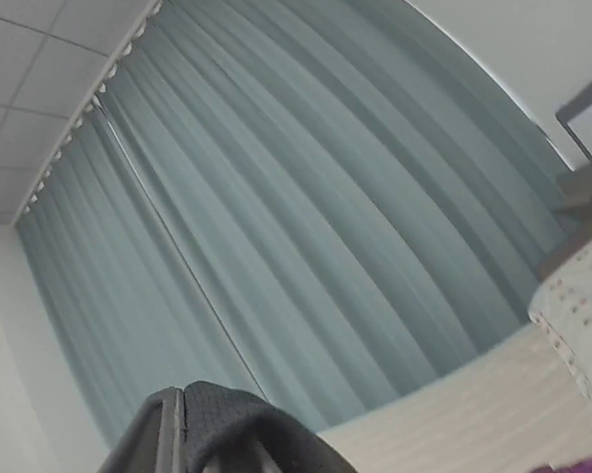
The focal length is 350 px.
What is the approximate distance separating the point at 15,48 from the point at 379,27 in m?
1.99

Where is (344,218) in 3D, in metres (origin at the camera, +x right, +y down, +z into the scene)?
(0.216, -0.080, 1.631)

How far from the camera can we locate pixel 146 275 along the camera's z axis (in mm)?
2054

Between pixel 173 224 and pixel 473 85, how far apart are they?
5.422 feet

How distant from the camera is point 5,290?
2286 millimetres

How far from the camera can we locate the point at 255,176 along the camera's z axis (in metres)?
1.76

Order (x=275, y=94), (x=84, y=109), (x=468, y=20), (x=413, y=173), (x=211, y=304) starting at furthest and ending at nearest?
(x=84, y=109) > (x=211, y=304) > (x=275, y=94) > (x=413, y=173) > (x=468, y=20)

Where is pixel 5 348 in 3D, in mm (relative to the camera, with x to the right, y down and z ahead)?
(-2190, 949, 2094)

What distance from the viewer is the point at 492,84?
1.38 metres

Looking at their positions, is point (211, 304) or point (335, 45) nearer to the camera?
point (335, 45)

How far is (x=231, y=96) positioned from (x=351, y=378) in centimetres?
151.4

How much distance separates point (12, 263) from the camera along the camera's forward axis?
246.6cm

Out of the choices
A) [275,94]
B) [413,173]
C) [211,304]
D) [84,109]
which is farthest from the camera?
[84,109]

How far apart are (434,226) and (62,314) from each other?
8.856 ft

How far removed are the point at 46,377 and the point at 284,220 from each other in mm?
2260

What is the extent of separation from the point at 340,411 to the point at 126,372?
4.786 ft

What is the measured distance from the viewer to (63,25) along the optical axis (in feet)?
5.15

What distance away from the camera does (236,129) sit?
1784 millimetres

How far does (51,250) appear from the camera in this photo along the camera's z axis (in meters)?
2.45

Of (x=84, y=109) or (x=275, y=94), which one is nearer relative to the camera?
(x=275, y=94)

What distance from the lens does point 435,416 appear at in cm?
98.6

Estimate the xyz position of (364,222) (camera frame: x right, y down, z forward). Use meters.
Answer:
(0.302, -0.060, 1.604)

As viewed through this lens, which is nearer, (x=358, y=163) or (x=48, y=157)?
(x=358, y=163)
